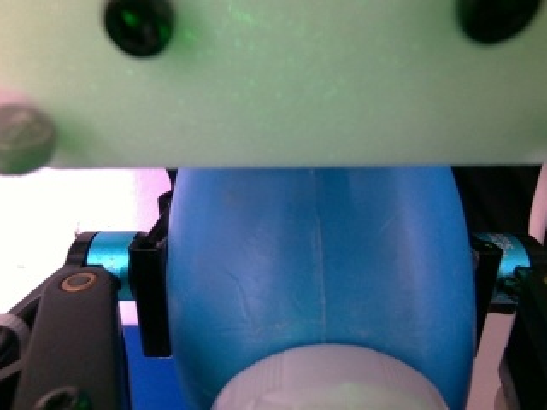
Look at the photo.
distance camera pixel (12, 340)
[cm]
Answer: 6.6 cm.
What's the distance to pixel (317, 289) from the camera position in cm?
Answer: 6.0 cm.
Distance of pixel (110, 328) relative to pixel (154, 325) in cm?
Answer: 2.3 cm.
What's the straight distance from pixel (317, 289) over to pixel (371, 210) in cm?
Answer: 1.6 cm.
